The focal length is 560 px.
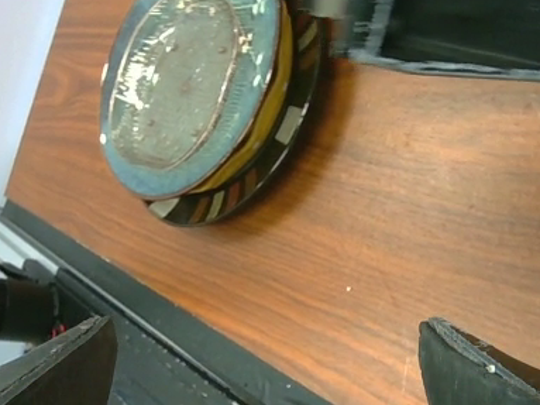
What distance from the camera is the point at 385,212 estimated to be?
0.346 metres

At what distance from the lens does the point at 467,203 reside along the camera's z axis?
311 mm

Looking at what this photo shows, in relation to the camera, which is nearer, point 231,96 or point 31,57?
point 231,96

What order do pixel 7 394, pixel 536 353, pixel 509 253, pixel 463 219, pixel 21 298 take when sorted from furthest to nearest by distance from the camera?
pixel 21 298 > pixel 463 219 > pixel 509 253 > pixel 536 353 > pixel 7 394

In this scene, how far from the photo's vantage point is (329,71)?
0.409 meters

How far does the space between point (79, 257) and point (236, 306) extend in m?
0.255

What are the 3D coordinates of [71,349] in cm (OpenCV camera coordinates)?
(-4.2, 3.1, 11.5)

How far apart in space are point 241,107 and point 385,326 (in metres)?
0.177

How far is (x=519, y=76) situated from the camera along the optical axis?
0.490 ft

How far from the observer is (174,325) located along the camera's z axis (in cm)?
45.9

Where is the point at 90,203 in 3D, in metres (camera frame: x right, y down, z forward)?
(-0.193, 0.002, 0.601)

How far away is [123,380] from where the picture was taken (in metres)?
0.481

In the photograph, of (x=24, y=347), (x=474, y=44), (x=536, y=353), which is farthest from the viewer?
(x=24, y=347)

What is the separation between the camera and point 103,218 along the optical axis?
578 millimetres

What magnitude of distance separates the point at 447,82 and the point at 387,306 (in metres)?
0.139

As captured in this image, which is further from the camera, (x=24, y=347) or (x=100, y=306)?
(x=24, y=347)

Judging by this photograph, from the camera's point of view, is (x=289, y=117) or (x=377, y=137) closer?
(x=377, y=137)

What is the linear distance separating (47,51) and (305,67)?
531 millimetres

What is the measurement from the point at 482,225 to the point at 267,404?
0.186 meters

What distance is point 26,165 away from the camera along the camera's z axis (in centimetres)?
74.7

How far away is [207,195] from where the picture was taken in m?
0.439

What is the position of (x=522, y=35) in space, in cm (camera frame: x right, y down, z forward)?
(6.3, -4.2, 14.3)

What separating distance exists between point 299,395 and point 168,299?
0.543 ft
